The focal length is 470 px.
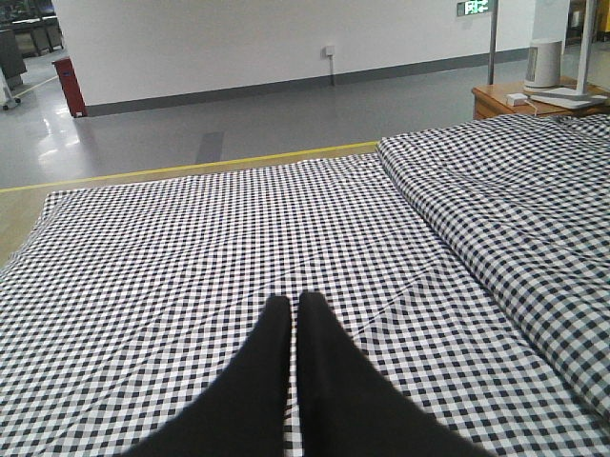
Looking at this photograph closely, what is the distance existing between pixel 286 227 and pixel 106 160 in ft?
8.69

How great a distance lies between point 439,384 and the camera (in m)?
0.65

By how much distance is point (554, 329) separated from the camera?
64.5cm

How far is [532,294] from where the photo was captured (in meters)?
0.70

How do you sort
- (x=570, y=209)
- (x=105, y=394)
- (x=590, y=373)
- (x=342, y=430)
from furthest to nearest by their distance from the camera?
(x=570, y=209)
(x=105, y=394)
(x=590, y=373)
(x=342, y=430)

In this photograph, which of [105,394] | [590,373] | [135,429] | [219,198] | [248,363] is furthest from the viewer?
[219,198]

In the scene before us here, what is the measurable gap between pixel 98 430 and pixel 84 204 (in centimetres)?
89.1

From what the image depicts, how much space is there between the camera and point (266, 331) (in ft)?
0.31

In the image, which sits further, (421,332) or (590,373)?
(421,332)

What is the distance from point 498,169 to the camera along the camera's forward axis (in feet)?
3.62

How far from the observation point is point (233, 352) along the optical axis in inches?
29.89

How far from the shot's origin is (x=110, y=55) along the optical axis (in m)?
4.38

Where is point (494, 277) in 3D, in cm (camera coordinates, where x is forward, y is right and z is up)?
(77.8, 33.0, -11.4)

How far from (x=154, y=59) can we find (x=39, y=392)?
4.14 m

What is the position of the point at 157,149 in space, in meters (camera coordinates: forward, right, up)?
(3.461, -0.994, 0.430)

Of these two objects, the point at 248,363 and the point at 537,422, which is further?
the point at 537,422

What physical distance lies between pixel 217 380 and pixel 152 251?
106.8cm

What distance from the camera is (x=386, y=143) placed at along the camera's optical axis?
1.38 m

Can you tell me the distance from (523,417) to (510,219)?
15.42 inches

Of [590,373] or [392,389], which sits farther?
[590,373]

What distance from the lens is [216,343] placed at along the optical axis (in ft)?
2.58

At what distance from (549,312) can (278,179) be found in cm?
86.6

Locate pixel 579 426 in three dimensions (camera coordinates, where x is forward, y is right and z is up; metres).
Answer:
(0.572, 0.345, -0.264)
